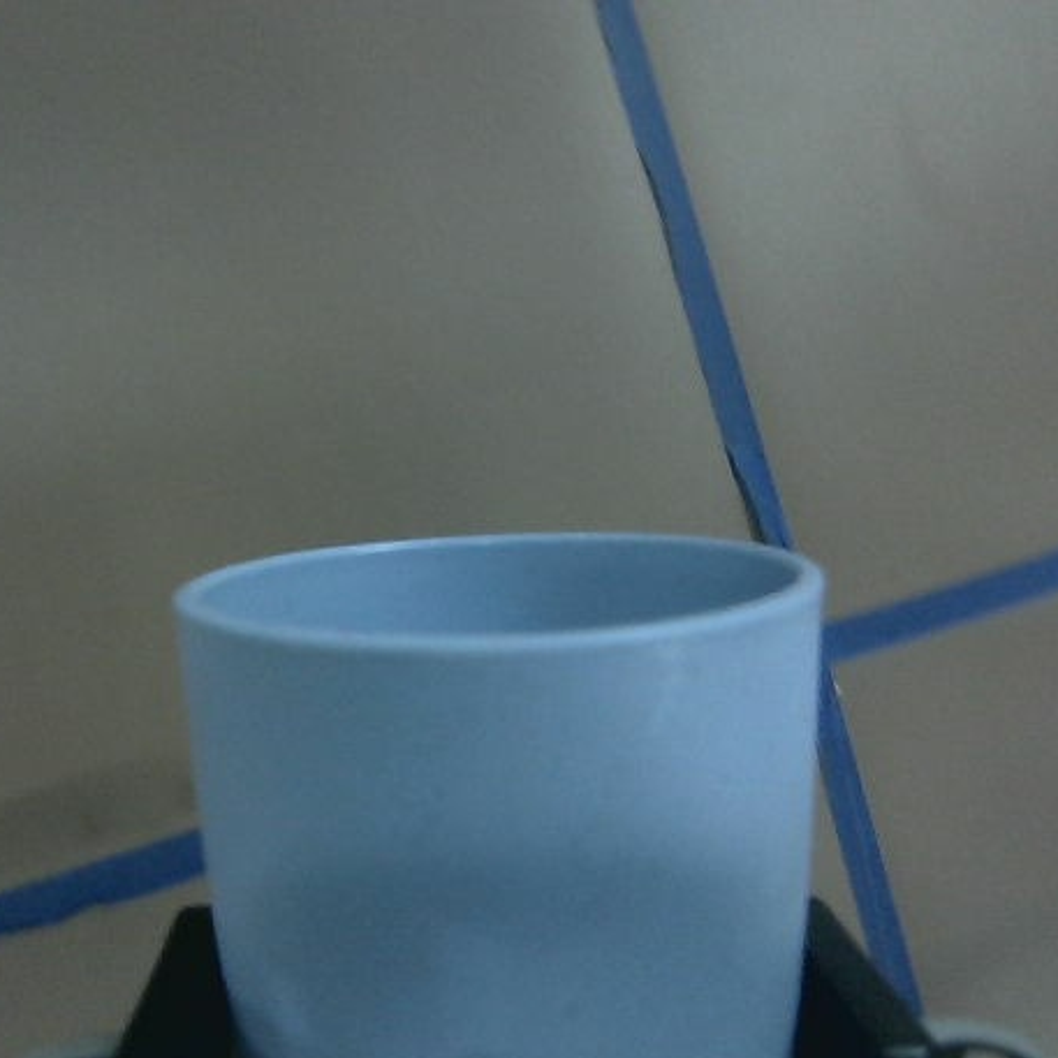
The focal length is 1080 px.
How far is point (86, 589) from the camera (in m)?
0.227
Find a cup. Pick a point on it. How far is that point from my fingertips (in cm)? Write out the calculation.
Where the fingertips would meet: pixel (497, 946), depth ≈ 16.0 cm
Cup: pixel (503, 790), depth ≈ 11.2 cm
Forward = object depth − fingertip depth = 11.2 − 16.0 = -4.8 cm
Right of the fingertips ≈ -0.3 cm
Down from the fingertips ≈ -3.4 cm
Distance = √(forward² + right² + down²) = √((-4.8)² + (-0.3)² + (-3.4)²) = 5.9 cm
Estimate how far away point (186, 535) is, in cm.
23.3
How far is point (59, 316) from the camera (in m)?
0.229
